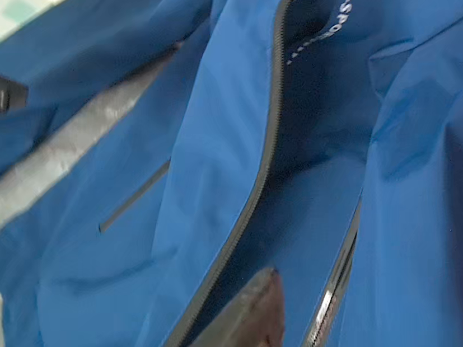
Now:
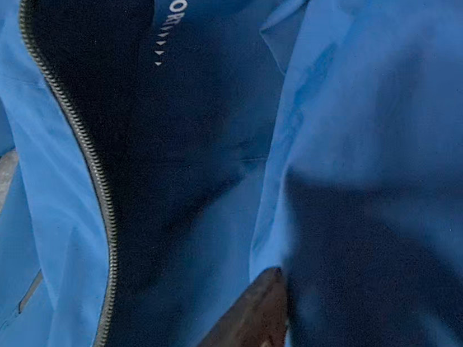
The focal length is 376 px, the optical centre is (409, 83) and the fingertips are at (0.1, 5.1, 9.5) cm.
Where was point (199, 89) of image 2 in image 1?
[307, 87]
